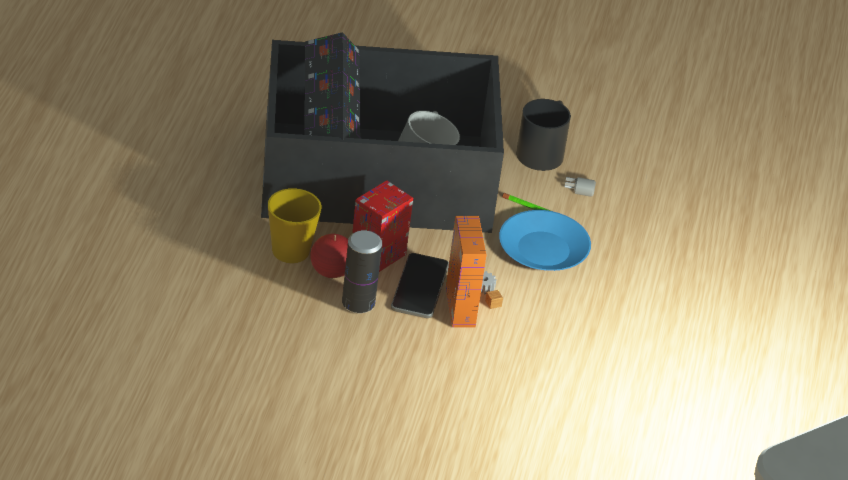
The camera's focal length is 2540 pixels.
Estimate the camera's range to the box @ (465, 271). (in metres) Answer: 3.92 m
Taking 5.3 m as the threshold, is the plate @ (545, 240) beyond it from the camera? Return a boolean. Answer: False
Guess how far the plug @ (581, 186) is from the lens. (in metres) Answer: 4.26 m
